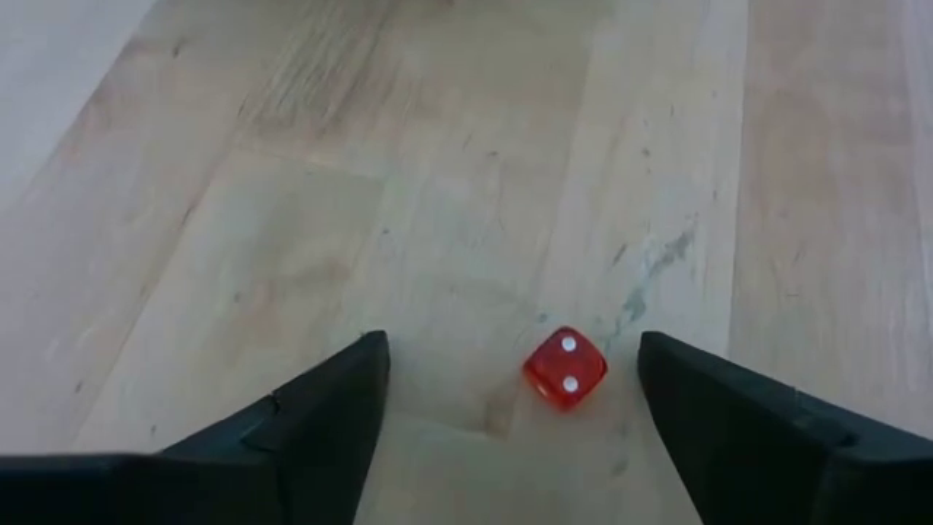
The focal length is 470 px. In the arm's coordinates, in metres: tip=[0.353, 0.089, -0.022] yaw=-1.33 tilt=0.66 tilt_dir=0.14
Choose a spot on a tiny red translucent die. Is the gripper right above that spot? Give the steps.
Tiny red translucent die: at (566, 366)
Going straight down, the gripper lands at: (514, 349)
Gap right in the image ≈ 0.008 m
Gap up in the image ≈ -0.005 m
Image right, in the arm's axes = (cos(yaw), sin(yaw)) = (cos(-1.33), sin(-1.33)) = (0.238, -0.971)
Image up, in the arm's axes = (-sin(yaw), cos(yaw)) = (0.971, 0.238)
Move = gap right × image right + gap up × image up = 0.008 × (0.238, -0.971) + (-0.005) × (0.971, 0.238) = (-0.003, -0.009) m
Goal = tip + move = (0.353, 0.089) + (-0.003, -0.009) = (0.350, 0.080) m
Distance to move = √((-0.003)² + (-0.009)²) = 0.009 m
Lined up (within 0.02 m)? 0.009 < 0.02, so yes
